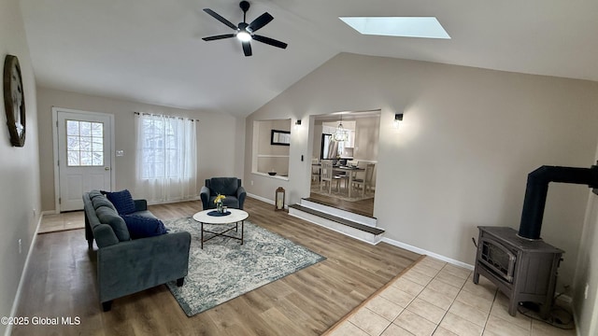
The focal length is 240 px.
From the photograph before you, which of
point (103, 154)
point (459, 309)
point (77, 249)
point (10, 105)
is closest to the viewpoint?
point (10, 105)

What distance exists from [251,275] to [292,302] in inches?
26.2

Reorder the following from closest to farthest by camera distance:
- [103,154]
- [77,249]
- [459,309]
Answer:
[459,309] → [77,249] → [103,154]

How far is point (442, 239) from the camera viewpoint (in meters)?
3.53

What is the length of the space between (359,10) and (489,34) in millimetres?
1148

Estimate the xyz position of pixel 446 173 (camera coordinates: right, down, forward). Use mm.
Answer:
(2119, 74, 3482)

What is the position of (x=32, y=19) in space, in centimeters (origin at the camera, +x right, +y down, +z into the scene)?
(-313, -175, 284)

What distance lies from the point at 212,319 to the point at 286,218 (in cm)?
307

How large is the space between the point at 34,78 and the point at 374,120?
25.5ft

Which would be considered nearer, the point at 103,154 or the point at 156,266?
the point at 156,266

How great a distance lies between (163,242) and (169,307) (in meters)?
0.60

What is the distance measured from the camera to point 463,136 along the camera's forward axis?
10.9 ft

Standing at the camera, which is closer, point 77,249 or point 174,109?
point 77,249

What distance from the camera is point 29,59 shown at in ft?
11.1

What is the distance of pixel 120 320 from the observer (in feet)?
6.81

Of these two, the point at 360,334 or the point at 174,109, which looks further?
the point at 174,109

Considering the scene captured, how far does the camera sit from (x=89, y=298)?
236 centimetres

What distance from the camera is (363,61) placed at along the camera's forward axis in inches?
170

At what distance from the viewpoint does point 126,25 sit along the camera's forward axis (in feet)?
10.3

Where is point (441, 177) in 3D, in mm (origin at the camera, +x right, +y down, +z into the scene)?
(2078, 143, 3527)

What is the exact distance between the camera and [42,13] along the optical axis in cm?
278

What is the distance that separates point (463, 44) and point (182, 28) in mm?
3467

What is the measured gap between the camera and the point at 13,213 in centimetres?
218
